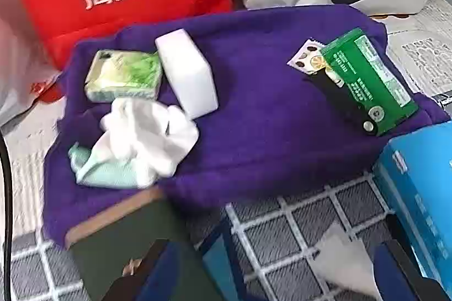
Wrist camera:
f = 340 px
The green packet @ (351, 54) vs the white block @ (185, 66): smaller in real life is the white block.
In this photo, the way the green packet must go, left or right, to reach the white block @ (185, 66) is left.
